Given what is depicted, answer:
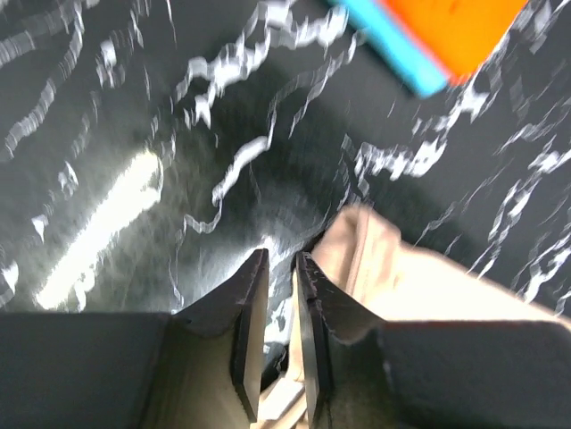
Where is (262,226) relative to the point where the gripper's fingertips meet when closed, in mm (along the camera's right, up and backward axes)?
(-14, 14, -78)

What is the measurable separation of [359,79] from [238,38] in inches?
3.16

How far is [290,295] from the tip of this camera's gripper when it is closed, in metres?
0.097

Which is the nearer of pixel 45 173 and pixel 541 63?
pixel 45 173

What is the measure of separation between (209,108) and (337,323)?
16.9cm

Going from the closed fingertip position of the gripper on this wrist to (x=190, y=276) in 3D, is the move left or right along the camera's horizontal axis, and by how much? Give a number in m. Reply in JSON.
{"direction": "left", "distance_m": 0.060}

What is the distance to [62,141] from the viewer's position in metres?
0.194

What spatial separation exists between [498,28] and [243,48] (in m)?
0.152

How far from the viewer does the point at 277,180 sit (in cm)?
22.4

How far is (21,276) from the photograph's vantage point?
20.2 centimetres

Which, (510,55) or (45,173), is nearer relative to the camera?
(45,173)

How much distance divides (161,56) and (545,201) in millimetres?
299

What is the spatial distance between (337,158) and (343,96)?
0.040 meters

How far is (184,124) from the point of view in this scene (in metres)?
0.207

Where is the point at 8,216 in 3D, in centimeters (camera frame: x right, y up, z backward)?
(-15.8, 0.1, -19.5)

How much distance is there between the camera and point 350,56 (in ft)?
0.726

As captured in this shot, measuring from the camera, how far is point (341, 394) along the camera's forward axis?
2.29 inches

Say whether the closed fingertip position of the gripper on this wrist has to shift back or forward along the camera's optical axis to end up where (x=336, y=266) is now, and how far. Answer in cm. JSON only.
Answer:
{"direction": "forward", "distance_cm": 6.7}

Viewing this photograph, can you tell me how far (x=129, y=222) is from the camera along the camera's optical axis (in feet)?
0.687

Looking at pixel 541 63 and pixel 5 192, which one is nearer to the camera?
pixel 5 192

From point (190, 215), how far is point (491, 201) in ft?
0.724

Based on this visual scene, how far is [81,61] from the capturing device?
190 millimetres

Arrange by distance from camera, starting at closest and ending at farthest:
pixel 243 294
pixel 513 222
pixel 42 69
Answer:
pixel 243 294 → pixel 42 69 → pixel 513 222

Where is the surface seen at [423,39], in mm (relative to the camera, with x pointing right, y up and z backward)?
(77, 100, -194)

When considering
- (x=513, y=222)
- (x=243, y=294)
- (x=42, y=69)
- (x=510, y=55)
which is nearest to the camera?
(x=243, y=294)

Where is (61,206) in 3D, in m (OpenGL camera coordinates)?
(-0.131, 0.007, -0.200)

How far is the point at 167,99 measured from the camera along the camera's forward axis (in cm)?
20.3
